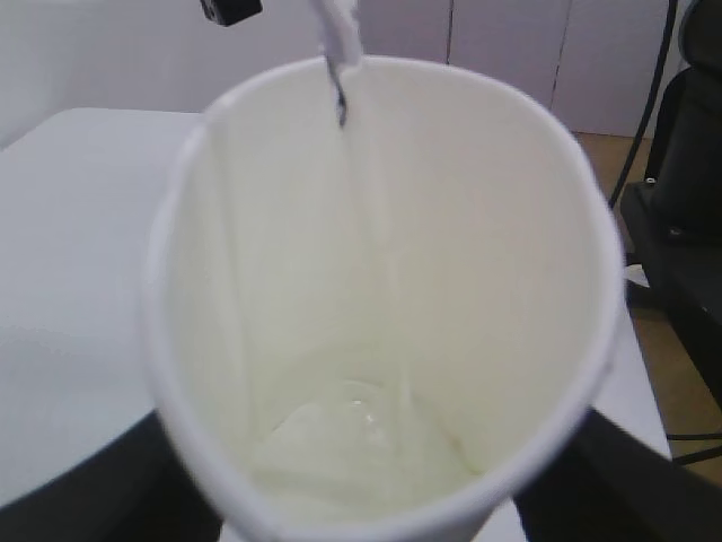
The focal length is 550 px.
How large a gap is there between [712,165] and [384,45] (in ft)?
6.26

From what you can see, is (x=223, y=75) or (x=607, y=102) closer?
(x=223, y=75)

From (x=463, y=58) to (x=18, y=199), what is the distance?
6.279ft

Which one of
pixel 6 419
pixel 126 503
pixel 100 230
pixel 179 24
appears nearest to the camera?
pixel 126 503

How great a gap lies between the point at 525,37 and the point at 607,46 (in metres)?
0.30

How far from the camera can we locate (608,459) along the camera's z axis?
71 mm

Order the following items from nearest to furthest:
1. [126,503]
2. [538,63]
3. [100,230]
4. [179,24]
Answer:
[126,503] → [100,230] → [179,24] → [538,63]

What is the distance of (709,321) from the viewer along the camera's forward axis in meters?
0.36

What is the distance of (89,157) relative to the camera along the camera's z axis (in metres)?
0.57

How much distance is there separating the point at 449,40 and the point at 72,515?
2235 millimetres

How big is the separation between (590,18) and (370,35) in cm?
79.3

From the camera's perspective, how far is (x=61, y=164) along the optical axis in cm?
55.5

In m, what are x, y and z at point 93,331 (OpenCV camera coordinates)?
(-0.176, 0.052, 0.368)

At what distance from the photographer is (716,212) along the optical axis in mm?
403

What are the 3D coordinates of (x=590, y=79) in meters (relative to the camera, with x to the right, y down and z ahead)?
(0.874, -0.660, 2.131)

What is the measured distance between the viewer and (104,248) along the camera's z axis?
44.1 centimetres

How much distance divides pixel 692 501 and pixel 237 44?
0.79 meters

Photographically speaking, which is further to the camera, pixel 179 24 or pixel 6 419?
pixel 179 24

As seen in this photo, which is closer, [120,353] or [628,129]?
[120,353]

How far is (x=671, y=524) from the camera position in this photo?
0.06 meters

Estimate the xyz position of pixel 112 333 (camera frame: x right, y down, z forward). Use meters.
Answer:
(-0.163, 0.053, 0.366)

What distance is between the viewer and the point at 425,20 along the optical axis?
2.06 m

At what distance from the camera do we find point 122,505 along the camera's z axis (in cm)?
6.4
